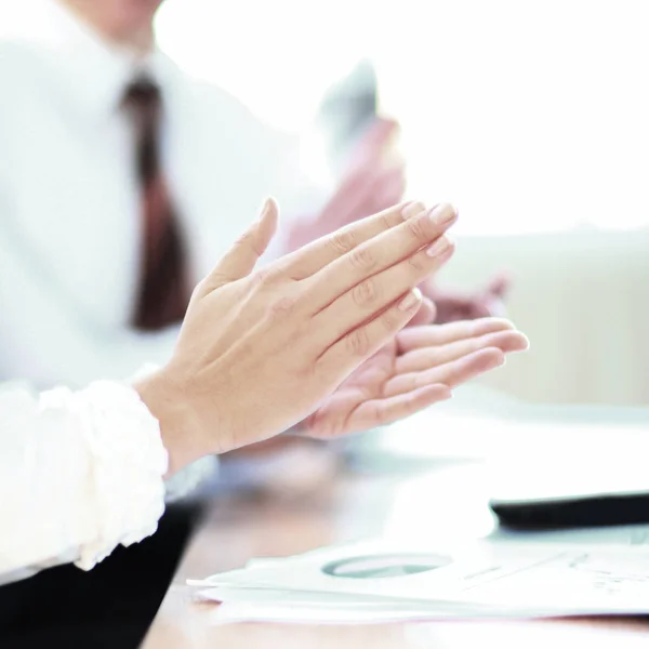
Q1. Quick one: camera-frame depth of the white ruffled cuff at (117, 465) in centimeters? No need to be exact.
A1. 67 cm

